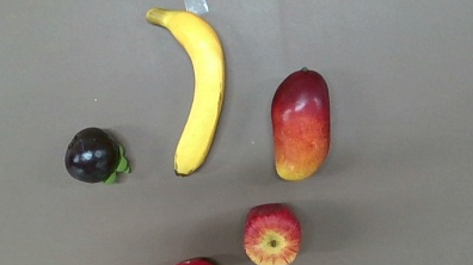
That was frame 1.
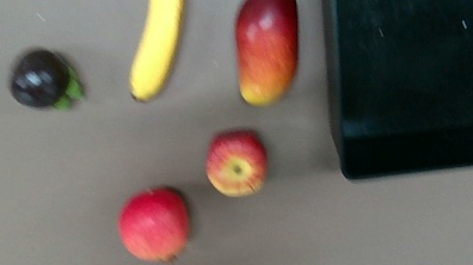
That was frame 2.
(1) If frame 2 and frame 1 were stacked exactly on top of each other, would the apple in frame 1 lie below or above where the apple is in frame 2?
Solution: below
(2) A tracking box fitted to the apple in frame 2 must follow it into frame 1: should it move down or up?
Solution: down
